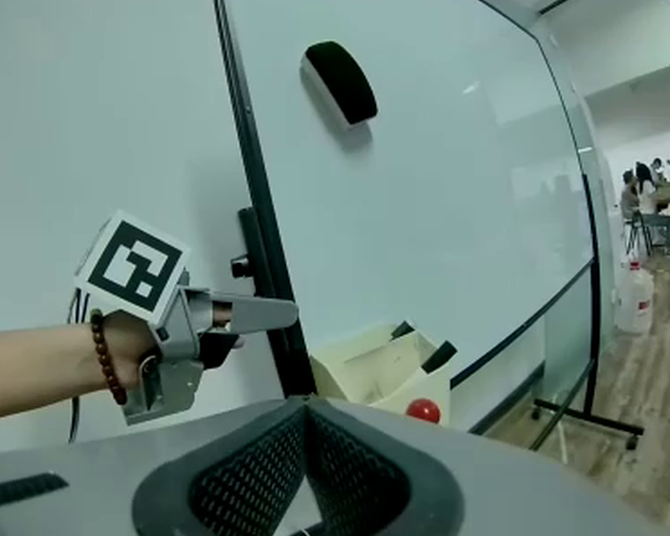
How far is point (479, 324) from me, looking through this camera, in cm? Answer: 45.8 centimetres
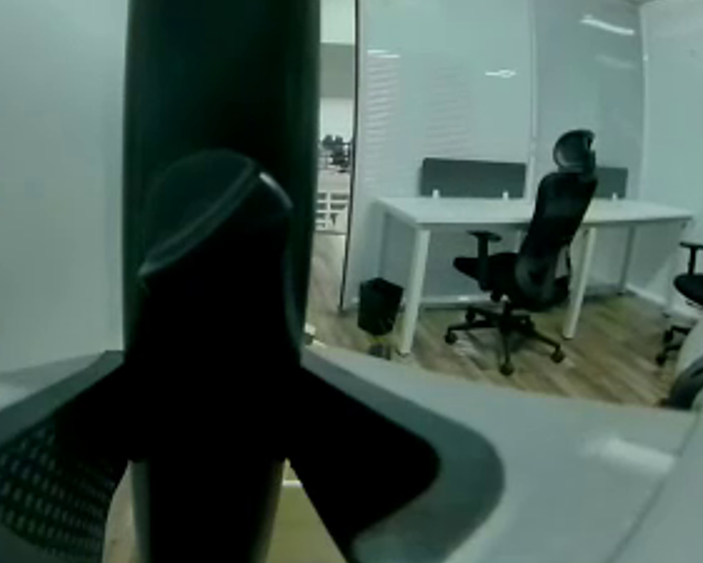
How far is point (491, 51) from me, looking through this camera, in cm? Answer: 231.9 centimetres
